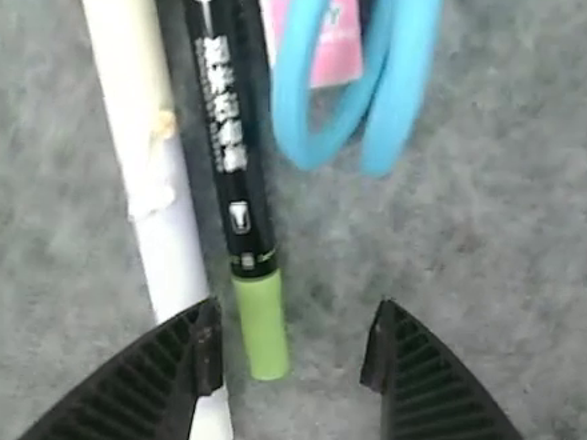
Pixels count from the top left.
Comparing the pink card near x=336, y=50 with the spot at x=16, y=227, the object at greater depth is the spot at x=16, y=227.
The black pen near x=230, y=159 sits 0.12 m from the camera.
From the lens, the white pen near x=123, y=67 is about 0.11 m away.
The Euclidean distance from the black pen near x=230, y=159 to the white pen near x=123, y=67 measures 0.03 m.
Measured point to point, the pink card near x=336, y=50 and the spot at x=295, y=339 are 0.07 m apart.
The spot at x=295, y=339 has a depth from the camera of 0.14 m.
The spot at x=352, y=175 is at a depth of 0.13 m.
